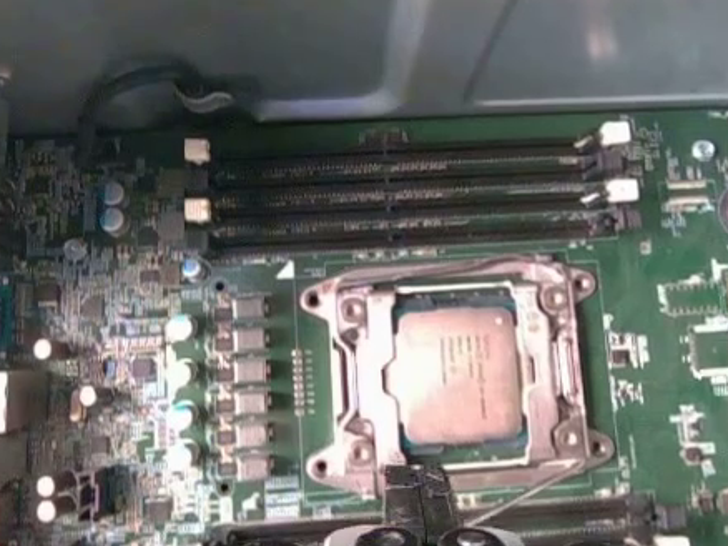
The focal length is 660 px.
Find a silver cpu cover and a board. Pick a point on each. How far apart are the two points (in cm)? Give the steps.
Silver cpu cover: pixel (461, 373), depth ≈ 21.7 cm
Board: pixel (700, 318), depth ≈ 23.2 cm
Offset in the image plane ≈ 8.9 cm
Depth offset = 23.2 - 21.7 = 1.5 cm
Straight-line distance = sqrt(offset in the image plane^2 + depth offset^2) = sqrt(8.9^2 + 1.5^2) = 9.0 cm
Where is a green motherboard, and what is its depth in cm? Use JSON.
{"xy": [168, 268], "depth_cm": 22.6}
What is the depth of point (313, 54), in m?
0.20
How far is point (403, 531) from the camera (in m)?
0.11
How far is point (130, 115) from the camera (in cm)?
22.4
